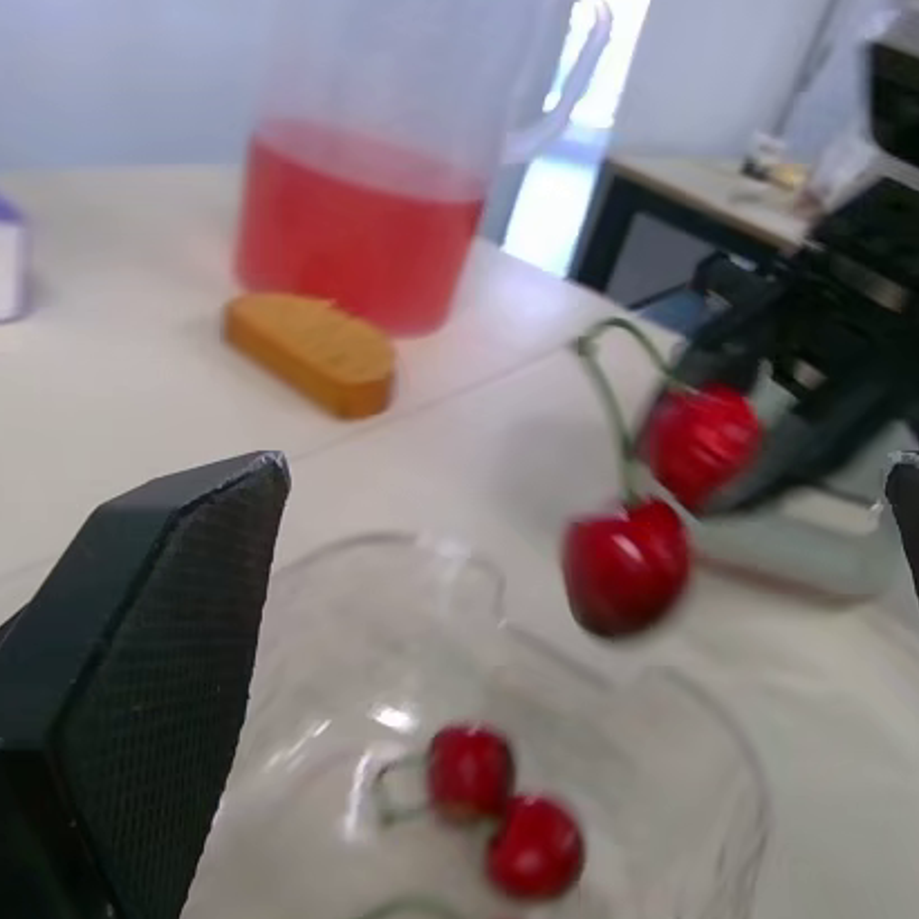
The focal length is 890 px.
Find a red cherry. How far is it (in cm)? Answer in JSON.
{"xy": [539, 850], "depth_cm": 26.1}
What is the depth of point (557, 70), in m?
0.62
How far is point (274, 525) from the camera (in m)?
0.10
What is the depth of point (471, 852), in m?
0.27
